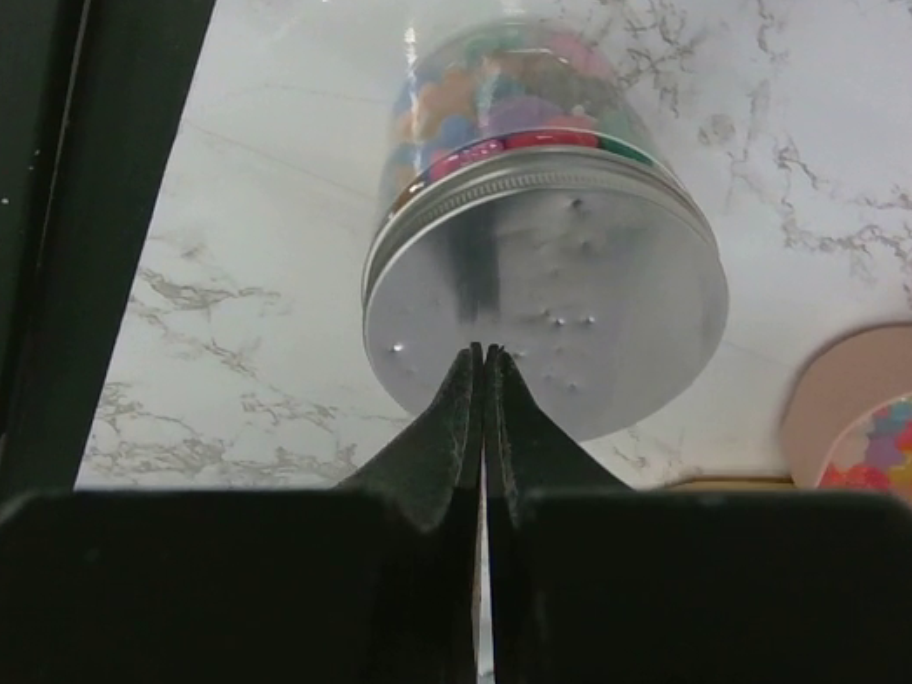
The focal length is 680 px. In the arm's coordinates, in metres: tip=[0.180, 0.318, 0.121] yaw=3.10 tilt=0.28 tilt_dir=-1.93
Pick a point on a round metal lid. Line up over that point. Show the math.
Round metal lid: pixel (569, 255)
Where the gripper would land: (482, 343)
Offset right in the picture ≈ 0.019 m
Offset up in the picture ≈ 0.024 m
Picture right, in the arm's axes = (cos(yaw), sin(yaw)) = (cos(3.10), sin(3.10)) = (-0.999, 0.042)
Picture up, in the arm's axes = (-sin(yaw), cos(yaw)) = (-0.042, -0.999)
Move = offset right * picture right + offset up * picture up = 0.019 * (-0.999, 0.042) + 0.024 * (-0.042, -0.999) = (-0.020, -0.023) m
New position = tip + move = (0.180, 0.318) + (-0.020, -0.023) = (0.160, 0.295) m
Length of the move = sqrt((-0.020)^2 + (-0.023)^2) = 0.030 m
Lined up already (within 0.02 m)? 0.030 >= 0.02, so no
